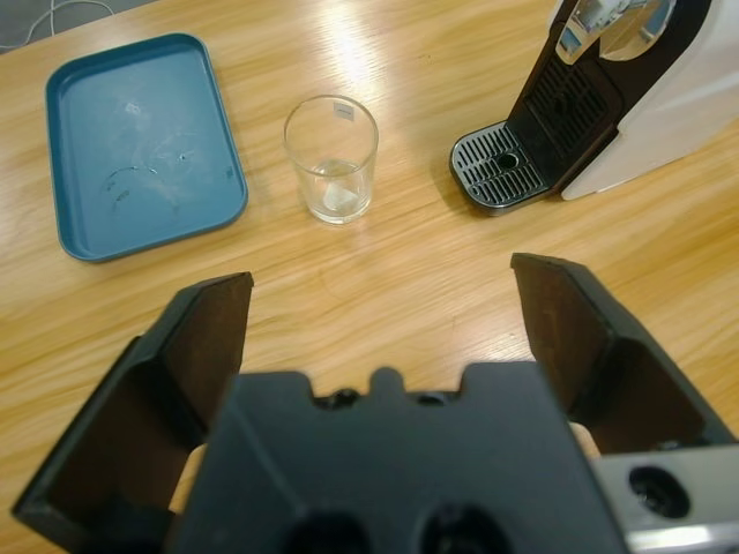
Input: Any idea how wide the teal tray near (139, 144) is? Round it.
Output: Somewhere near 0.17 metres.
Input: distance the tumbler near (331, 158) and the teal tray near (139, 144)
Round it.
Output: I'd say 0.19 metres.
Input: Distance from camera: which is greater, the tumbler near (331, 158) or the spout near (602, 24)?
Output: The tumbler, it's more distant.
Input: what is distance of the teal tray near (139, 144) to the camera
Round it.
Output: 0.34 metres or so.
